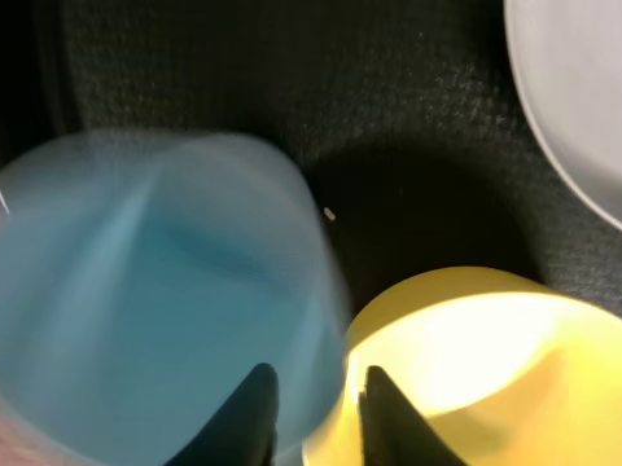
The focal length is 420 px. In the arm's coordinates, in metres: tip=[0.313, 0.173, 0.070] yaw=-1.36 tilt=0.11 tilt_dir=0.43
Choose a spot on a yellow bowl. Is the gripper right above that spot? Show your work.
Yellow bowl: at (537, 382)
Going straight down, the gripper lands at: (321, 262)
Error right in the image ≈ 0.090 m
Error up in the image ≈ -0.051 m
Image right, in the arm's axes = (cos(yaw), sin(yaw)) = (cos(-1.36), sin(-1.36)) = (0.209, -0.978)
Image up, in the arm's axes = (-sin(yaw), cos(yaw)) = (0.978, 0.209)
Move = error right · image right + error up · image up = 0.090 · (0.209, -0.978) + (-0.051) · (0.978, 0.209) = (-0.031, -0.099) m
New position = tip + move = (0.313, 0.173) + (-0.031, -0.099) = (0.282, 0.074) m
Length of the move = √((-0.031)² + (-0.099)²) = 0.104 m
Lined up (within 0.02 m)? 0.104 ≥ 0.02, so no
